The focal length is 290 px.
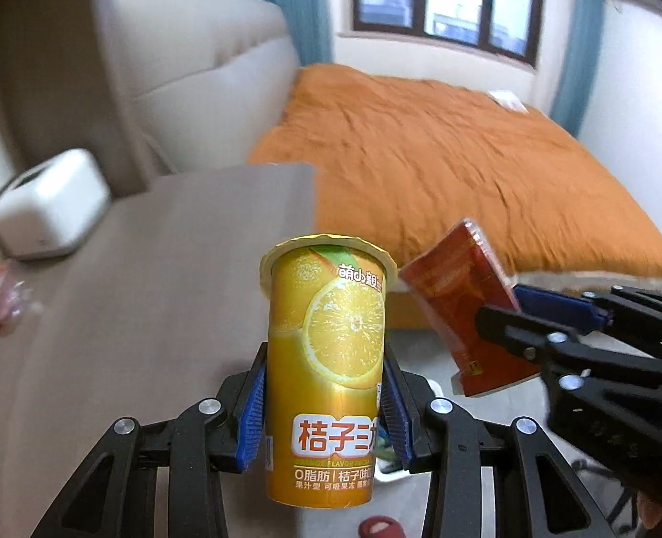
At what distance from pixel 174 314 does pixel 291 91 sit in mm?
1421

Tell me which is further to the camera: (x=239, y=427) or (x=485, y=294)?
(x=485, y=294)

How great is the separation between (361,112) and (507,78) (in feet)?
5.703

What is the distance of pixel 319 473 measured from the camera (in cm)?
6.8

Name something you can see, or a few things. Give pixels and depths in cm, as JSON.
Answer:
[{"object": "orange jelly cup", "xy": [326, 368], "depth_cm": 8.3}]

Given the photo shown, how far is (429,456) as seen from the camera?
0.060m

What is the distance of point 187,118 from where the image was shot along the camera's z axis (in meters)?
0.452

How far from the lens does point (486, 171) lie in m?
0.863

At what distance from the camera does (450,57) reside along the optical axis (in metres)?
1.716

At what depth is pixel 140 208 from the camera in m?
0.281

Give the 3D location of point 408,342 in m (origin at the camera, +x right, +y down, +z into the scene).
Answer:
(0.284, 0.268, 1.025)

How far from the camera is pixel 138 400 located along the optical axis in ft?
0.477

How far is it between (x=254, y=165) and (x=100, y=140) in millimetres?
199

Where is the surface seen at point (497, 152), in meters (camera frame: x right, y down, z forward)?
(0.672, -0.477, 0.982)

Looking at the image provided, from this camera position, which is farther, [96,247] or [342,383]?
[96,247]

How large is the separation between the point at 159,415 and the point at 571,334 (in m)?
0.217

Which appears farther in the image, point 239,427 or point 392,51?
point 392,51

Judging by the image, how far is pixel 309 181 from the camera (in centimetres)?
29.6
